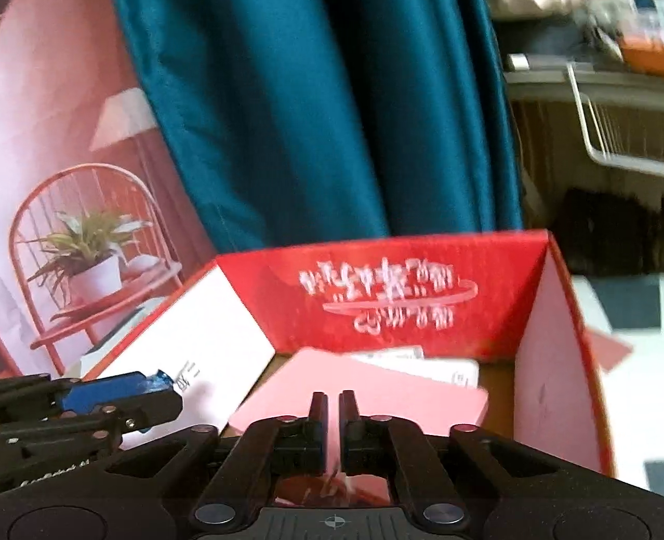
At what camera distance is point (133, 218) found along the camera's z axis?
0.872m

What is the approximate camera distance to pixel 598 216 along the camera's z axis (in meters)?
0.657

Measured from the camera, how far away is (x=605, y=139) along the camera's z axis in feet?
1.260

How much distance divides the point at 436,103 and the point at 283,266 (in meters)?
0.240

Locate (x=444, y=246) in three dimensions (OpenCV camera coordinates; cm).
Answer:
(8.4, -1.8, 28.3)

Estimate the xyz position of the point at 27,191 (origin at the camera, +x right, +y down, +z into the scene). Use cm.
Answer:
(-71.1, -20.6, 69.2)

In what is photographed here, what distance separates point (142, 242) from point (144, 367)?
72.6 cm

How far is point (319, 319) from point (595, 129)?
1.317 ft

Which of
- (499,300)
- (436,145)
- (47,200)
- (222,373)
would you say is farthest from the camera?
(47,200)

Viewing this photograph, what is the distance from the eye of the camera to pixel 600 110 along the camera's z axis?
384mm

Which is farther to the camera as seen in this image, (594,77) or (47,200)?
(47,200)

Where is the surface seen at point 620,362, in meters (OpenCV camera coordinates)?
(0.263, 0.077, 0.275)

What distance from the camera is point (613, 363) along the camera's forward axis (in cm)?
27.7

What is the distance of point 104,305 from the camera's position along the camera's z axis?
0.863 metres

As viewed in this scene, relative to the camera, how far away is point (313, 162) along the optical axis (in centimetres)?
42.5

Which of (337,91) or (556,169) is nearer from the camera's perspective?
(337,91)

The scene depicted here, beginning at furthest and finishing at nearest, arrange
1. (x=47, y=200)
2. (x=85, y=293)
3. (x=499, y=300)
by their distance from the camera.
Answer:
(x=85, y=293) > (x=47, y=200) > (x=499, y=300)

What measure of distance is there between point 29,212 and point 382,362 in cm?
87.5

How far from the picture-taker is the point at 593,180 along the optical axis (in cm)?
76.1

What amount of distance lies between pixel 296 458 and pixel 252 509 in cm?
3.3

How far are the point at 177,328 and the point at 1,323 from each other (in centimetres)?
78.7

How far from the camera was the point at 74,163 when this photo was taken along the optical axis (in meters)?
0.753

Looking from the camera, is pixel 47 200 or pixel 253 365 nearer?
pixel 253 365
